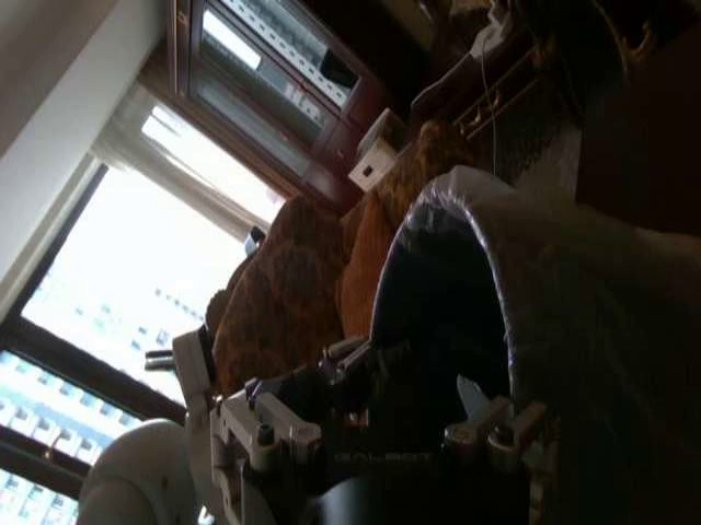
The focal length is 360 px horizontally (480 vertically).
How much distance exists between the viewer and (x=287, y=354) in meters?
1.36

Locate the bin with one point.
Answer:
[570, 284]

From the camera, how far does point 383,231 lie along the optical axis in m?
1.22
